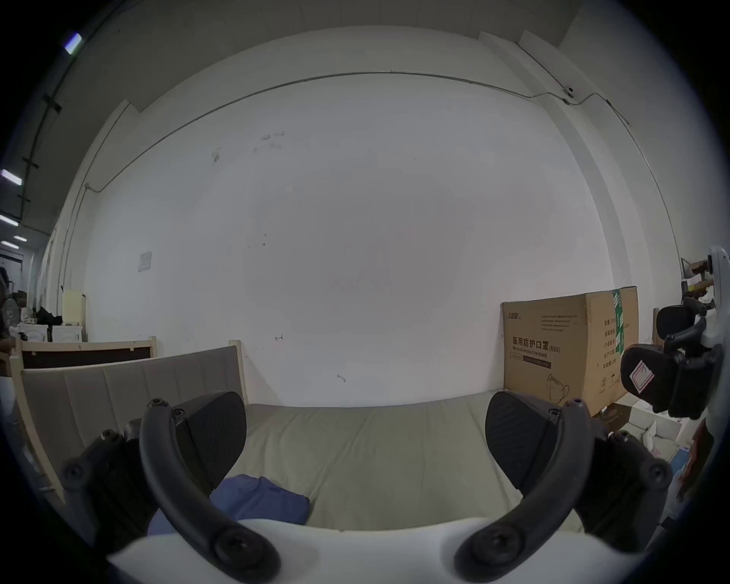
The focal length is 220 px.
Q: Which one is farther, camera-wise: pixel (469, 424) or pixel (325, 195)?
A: pixel (325, 195)
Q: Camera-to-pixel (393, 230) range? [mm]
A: 1138 mm
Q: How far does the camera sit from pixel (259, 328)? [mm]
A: 1106 mm
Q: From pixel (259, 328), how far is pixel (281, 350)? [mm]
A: 178 mm
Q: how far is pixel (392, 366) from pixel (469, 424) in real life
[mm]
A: 484 mm
